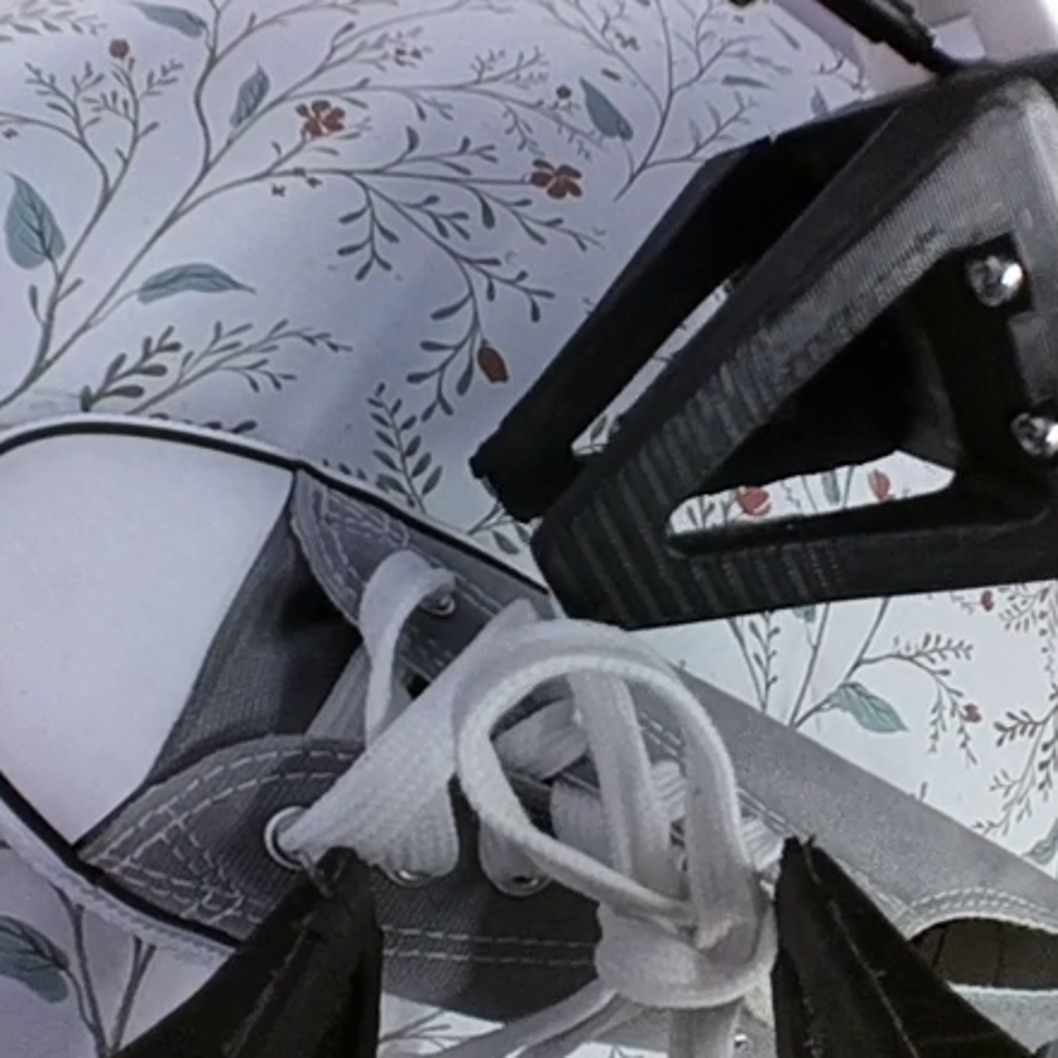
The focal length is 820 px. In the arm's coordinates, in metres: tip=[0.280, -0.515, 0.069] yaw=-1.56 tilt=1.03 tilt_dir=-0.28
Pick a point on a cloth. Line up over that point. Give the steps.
Cloth: at (289, 178)
Going straight down, the gripper lands at: (575, 887)
Error right in the picture ≈ -0.058 m
Error up in the picture ≈ 0.167 m
Picture right, in the arm's axes = (cos(yaw), sin(yaw)) = (cos(-1.56), sin(-1.56)) = (0.011, -1.000)
Picture up, in the arm's axes = (-sin(yaw), cos(yaw)) = (1.000, 0.011)
Move = error right × picture right + error up × picture up = -0.058 × (0.011, -1.000) + 0.167 × (1.000, 0.011) = (0.166, 0.060) m
Target = tip + move = (0.280, -0.515) + (0.166, 0.060) = (0.446, -0.455) m
Distance to move = √(0.166² + 0.060²) = 0.177 m
Lined up already (within 0.02 m)? 0.177 ≥ 0.02, so no
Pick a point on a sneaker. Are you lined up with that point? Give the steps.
Sneaker: at (193, 663)
Going straight down, the gripper lands at: (575, 887)
Error right in the picture ≈ -0.050 m
Error up in the picture ≈ 0.027 m
Picture right, in the arm's axes = (cos(yaw), sin(yaw)) = (cos(-1.56), sin(-1.56)) = (0.011, -1.000)
Picture up, in the arm's axes = (-sin(yaw), cos(yaw)) = (1.000, 0.011)
Move = error right × picture right + error up × picture up = -0.050 × (0.011, -1.000) + 0.027 × (1.000, 0.011) = (0.026, 0.050) m
Target = tip + move = (0.280, -0.515) + (0.026, 0.050) = (0.306, -0.465) m
Distance to move = √(0.026² + 0.050²) = 0.056 m
Lined up (within 0.02 m)? 0.056 ≥ 0.02, so no
